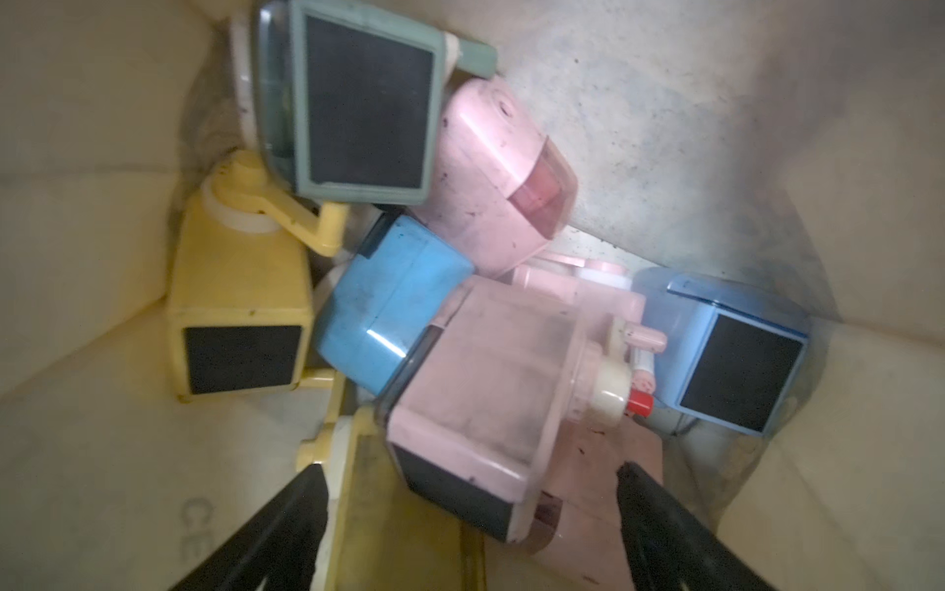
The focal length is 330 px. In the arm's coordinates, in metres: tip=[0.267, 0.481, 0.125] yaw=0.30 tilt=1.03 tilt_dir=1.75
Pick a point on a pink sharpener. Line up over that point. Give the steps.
Pink sharpener: at (475, 410)
Going straight down, the gripper lands at: (471, 484)
Offset right in the image ~ 0.001 m
Offset up in the image ~ 0.019 m
Image right, in the arm's axes = (cos(yaw), sin(yaw)) = (cos(0.30), sin(0.30)) = (0.955, 0.296)
Image up, in the arm's axes = (-sin(yaw), cos(yaw)) = (-0.296, 0.955)
Move = offset right * image right + offset up * image up = 0.001 * (0.955, 0.296) + 0.019 * (-0.296, 0.955) = (-0.005, 0.018) m
Target = tip + move = (0.267, 0.481) + (-0.005, 0.018) = (0.262, 0.499) m
Distance to move = sqrt((-0.005)**2 + 0.018**2) = 0.019 m
Lined up to begin with (within 0.02 m)? 0.019 < 0.02, so yes
